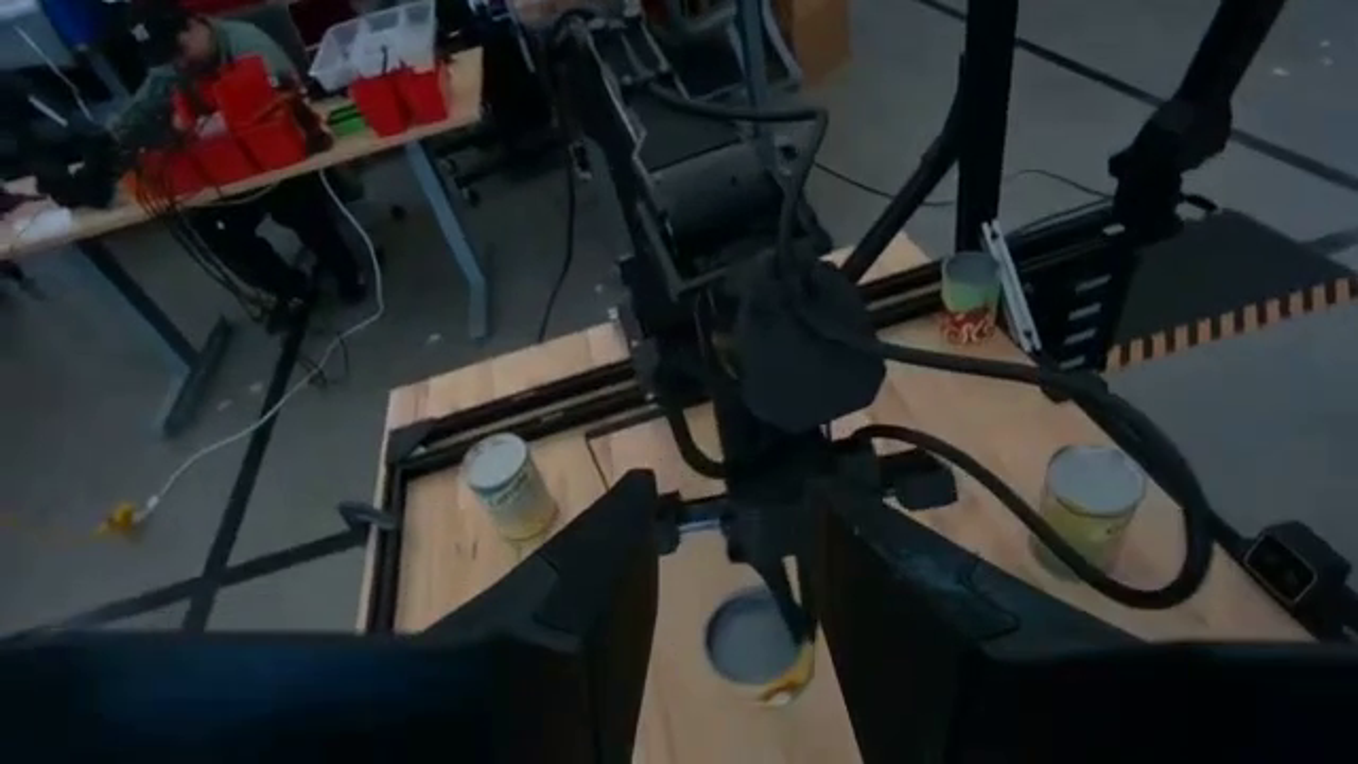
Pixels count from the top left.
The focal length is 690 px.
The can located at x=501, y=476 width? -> 2.4 inches.
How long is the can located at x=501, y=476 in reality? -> 4.3 inches.
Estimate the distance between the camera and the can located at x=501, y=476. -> 26.1 inches.
